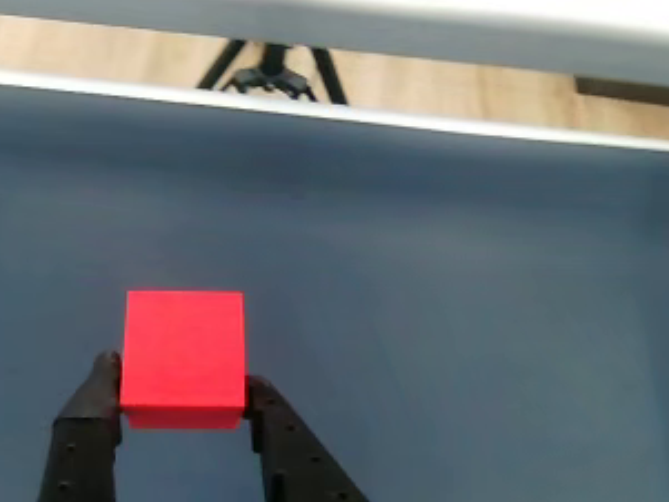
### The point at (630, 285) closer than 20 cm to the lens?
no

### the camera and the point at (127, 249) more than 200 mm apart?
yes

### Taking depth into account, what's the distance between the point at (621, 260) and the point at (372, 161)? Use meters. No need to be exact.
Somewhere around 0.13 m.

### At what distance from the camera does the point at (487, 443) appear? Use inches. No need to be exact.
I'd estimate 10 in.

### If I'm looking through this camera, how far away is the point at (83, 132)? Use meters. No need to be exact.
0.26 m, roughly.

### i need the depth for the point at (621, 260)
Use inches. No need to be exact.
That's 12 in.

